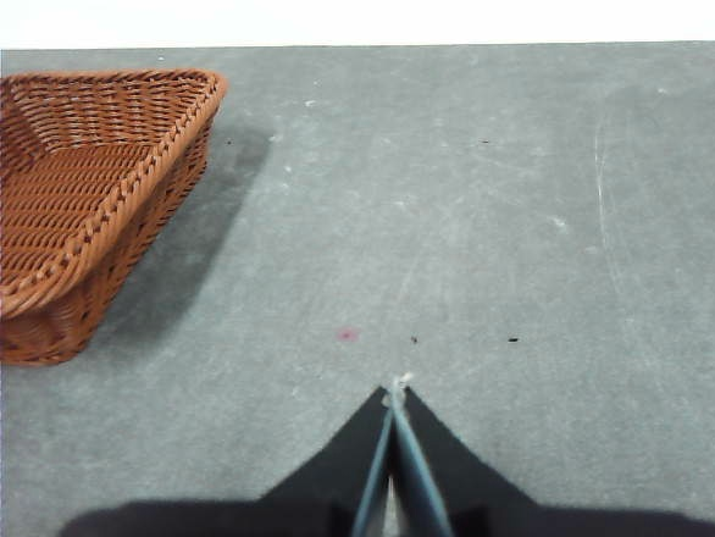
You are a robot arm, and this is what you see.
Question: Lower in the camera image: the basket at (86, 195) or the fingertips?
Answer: the fingertips

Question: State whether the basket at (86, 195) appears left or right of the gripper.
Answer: left

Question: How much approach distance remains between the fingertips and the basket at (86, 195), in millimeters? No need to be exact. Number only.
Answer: 283

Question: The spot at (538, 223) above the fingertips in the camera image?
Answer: yes

